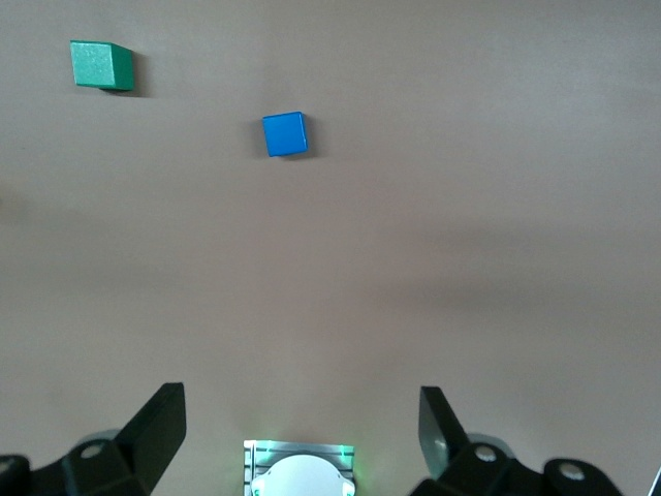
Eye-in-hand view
Query: How wide is the blue cube located at (285,134), so I know how far to open the claw in cm? Just the number.
Result: 4.9
Query: Could you estimate how far the blue cube located at (285,134) is from the camera in cm? Just the number.
Result: 49.9
Query: What's the depth to the green cube located at (101,64) in cm? Just the number.
Result: 46.9
